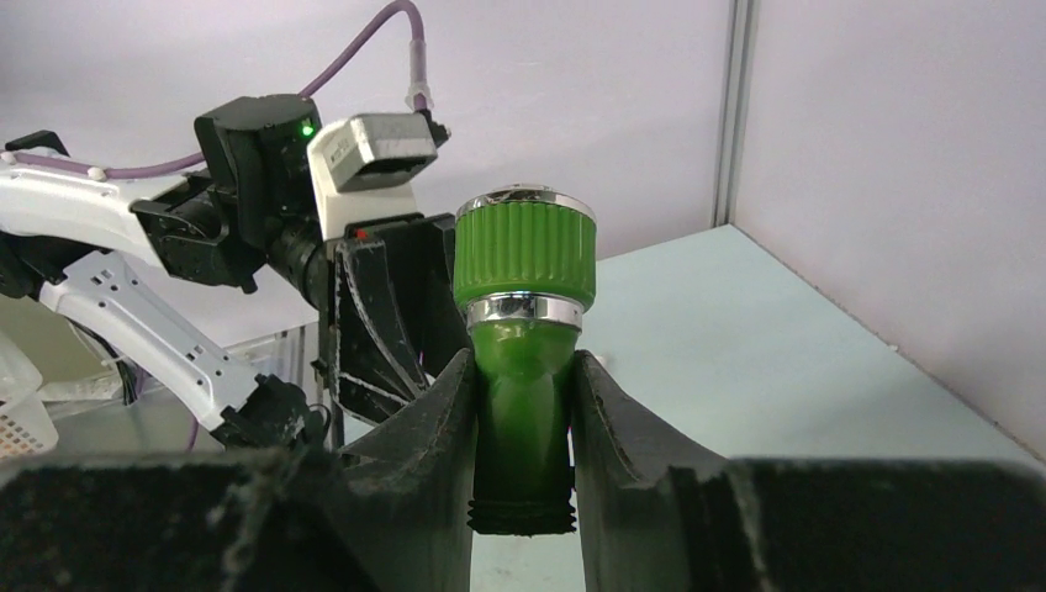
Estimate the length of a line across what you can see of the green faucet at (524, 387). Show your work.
Physical span: about 7.8 cm
Opposite edges: (524, 185), (524, 534)
Span in pixels = 534 - 185 = 349 px
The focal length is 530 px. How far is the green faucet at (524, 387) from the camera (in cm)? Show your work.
Depth = focal length * physical span / span in pixels = 530 * 7.8 / 349 = 11.8 cm
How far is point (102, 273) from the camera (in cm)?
48.8
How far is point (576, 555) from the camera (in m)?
0.52
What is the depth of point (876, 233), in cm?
67.4
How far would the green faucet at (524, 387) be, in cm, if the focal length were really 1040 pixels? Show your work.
Depth = focal length * physical span / span in pixels = 1040 * 7.8 / 349 = 23.2 cm
